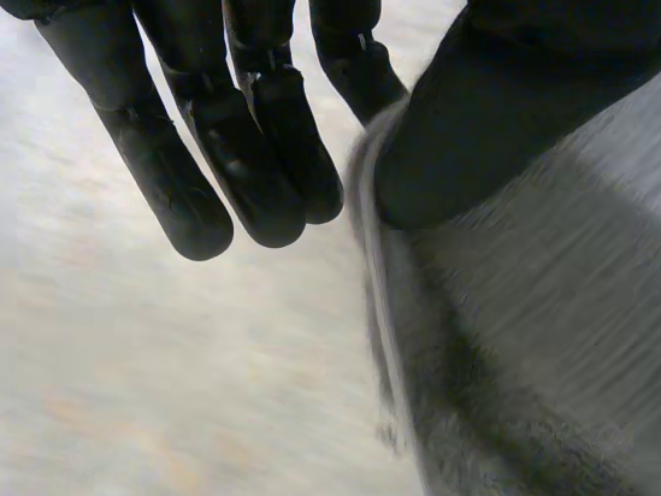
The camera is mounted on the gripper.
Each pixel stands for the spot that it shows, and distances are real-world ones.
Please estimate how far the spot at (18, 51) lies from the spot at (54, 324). 0.431 m
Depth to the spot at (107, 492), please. 0.522 m
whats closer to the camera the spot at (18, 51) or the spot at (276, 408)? the spot at (276, 408)
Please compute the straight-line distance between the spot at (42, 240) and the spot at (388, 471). 0.522 m
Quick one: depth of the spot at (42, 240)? 0.614 m
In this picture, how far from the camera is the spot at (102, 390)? 0.556 m
